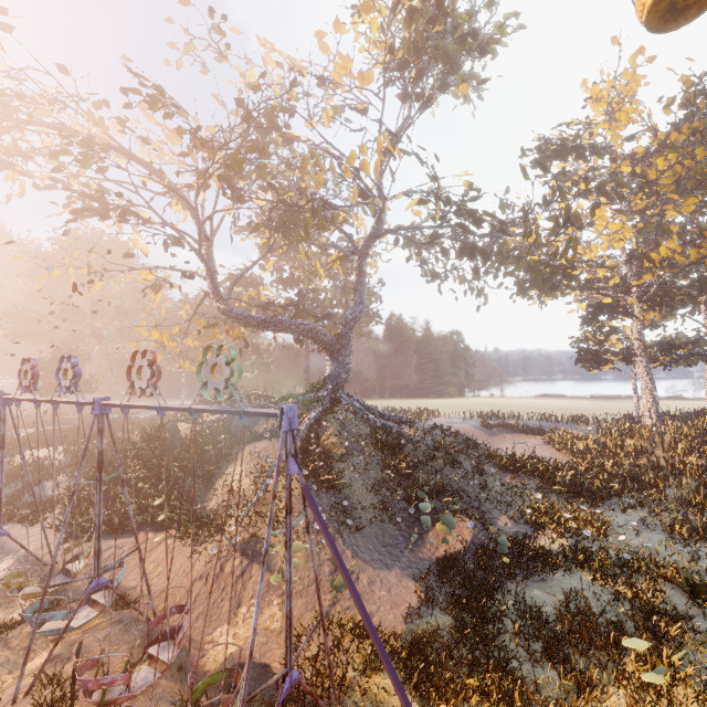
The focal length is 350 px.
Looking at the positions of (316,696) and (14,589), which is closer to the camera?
(316,696)

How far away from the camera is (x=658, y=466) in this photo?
70.1ft

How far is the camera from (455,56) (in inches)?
786

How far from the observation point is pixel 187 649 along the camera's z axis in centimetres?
949

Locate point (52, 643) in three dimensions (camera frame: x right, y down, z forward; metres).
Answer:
(-8.08, 7.78, 9.48)

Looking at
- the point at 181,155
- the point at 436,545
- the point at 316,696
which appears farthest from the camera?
the point at 181,155

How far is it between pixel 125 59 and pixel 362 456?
63.1 feet

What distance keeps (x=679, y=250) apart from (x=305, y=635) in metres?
31.5

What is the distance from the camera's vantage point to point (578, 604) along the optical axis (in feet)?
33.3

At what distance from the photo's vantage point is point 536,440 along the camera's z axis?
33219mm

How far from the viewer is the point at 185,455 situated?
18094mm

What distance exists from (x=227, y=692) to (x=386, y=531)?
26.2 feet

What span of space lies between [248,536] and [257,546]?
0.75 metres

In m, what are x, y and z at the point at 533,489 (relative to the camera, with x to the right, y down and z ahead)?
(8.59, 6.52, 16.91)

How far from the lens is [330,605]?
11.0 metres

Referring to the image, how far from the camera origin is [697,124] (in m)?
24.8

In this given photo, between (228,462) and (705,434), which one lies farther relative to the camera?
(705,434)

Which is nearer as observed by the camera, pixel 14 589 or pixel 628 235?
pixel 14 589

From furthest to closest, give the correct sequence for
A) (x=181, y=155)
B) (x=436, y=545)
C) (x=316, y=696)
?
1. (x=181, y=155)
2. (x=436, y=545)
3. (x=316, y=696)

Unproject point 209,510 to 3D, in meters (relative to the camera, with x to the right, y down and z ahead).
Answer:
(-5.97, 6.52, 14.65)

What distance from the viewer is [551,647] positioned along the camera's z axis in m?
8.55

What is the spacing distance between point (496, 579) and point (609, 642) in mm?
3574

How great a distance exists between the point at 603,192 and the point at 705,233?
6.94 metres
